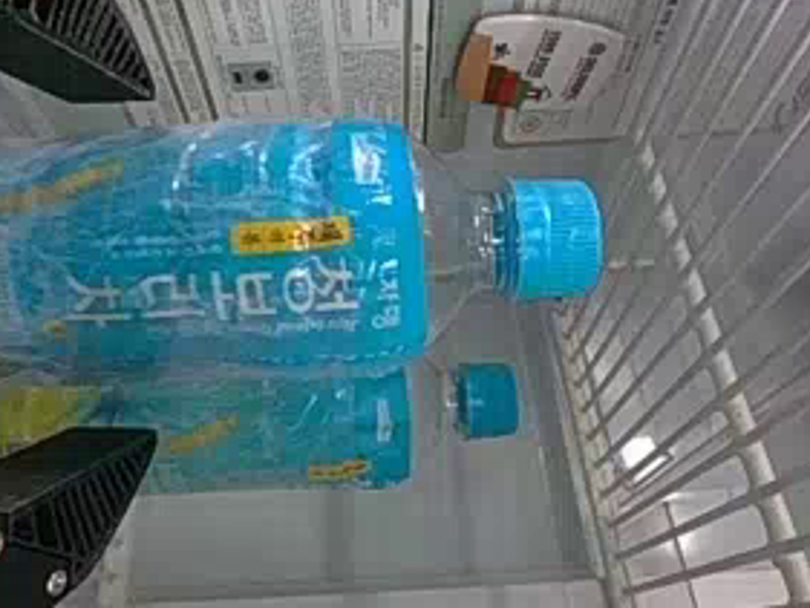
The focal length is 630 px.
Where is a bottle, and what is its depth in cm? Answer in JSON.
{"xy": [246, 249], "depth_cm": 13.0}
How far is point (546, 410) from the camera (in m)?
0.42
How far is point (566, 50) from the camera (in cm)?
26.8
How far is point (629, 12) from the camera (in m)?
0.26
